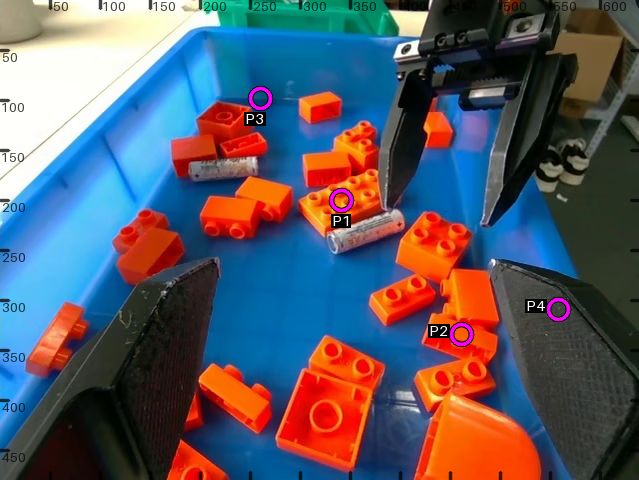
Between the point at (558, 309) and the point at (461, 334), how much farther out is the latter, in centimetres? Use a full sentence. The extra depth of the point at (461, 334) over the point at (558, 309) is 10.4 centimeters.
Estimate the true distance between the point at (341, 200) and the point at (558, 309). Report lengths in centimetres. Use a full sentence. The vector from the point at (341, 200) to the point at (558, 309) has a length of 17.9 centimeters.
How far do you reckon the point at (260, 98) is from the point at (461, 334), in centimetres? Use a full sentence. The distance separating the point at (260, 98) and the point at (461, 334) is roughly 27.8 centimeters.
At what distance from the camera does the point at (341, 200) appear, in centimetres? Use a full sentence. From the lens, the point at (341, 200) is about 24.4 centimeters away.
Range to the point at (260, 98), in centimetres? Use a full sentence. The estimated depth of the point at (260, 98) from the camera is 35.8 centimeters.
